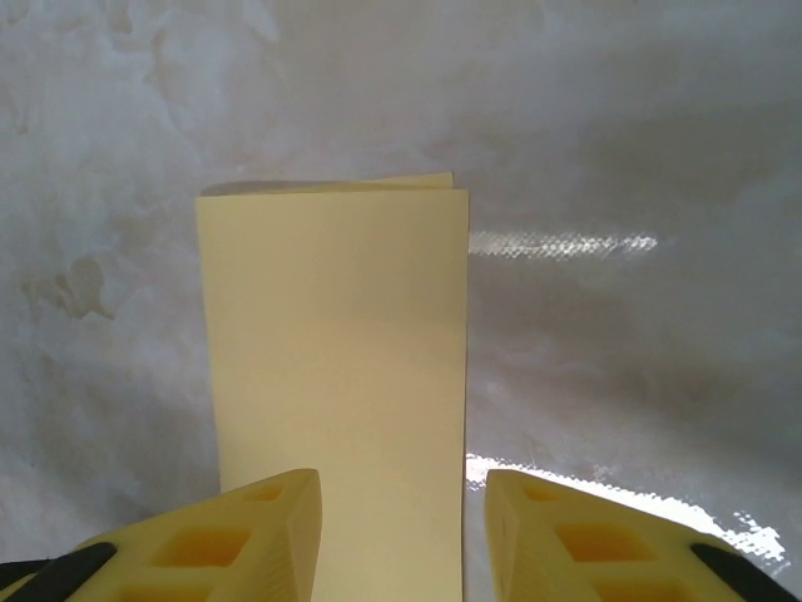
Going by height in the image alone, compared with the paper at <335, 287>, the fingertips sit lower.
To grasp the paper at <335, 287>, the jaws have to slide left.
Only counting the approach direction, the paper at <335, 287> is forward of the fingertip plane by 63 millimeters.
